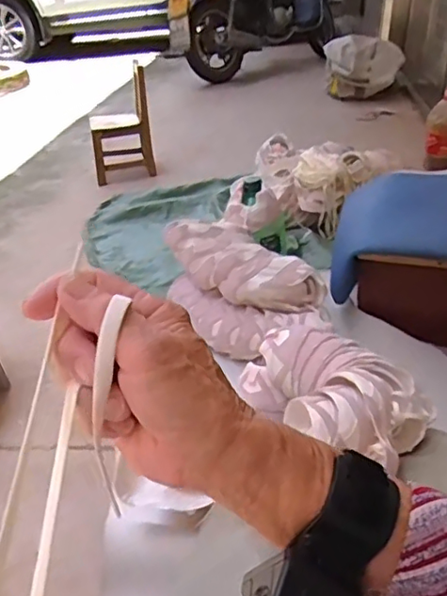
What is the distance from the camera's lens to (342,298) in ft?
5.042

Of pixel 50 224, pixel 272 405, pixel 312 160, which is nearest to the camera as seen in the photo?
pixel 272 405

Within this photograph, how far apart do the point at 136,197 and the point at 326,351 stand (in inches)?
67.27

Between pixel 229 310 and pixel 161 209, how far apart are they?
1138 millimetres

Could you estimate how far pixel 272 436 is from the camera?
0.269m

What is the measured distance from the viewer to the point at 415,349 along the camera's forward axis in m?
1.459

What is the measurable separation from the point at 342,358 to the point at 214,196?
1629mm

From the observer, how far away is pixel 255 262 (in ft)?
4.847

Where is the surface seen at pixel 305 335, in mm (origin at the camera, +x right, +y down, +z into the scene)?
(155, 71, 1093)

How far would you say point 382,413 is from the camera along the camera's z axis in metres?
0.840

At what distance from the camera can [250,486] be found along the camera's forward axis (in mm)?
273

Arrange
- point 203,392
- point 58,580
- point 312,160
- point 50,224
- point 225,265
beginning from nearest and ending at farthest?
point 203,392 < point 58,580 < point 225,265 < point 312,160 < point 50,224

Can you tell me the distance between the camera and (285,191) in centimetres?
220.3

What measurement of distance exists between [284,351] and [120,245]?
1.312m

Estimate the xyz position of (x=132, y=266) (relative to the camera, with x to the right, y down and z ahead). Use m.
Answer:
(-0.302, -0.103, 1.931)

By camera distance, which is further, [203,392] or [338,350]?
[338,350]

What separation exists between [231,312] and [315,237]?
762 millimetres

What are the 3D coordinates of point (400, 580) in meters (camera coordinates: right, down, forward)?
(0.084, 0.134, 0.271)

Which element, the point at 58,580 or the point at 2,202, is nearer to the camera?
the point at 58,580

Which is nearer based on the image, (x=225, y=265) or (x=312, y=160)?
(x=225, y=265)

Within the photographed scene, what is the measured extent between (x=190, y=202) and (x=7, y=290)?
942 mm

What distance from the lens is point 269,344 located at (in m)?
1.084

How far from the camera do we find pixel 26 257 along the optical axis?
7.412 feet
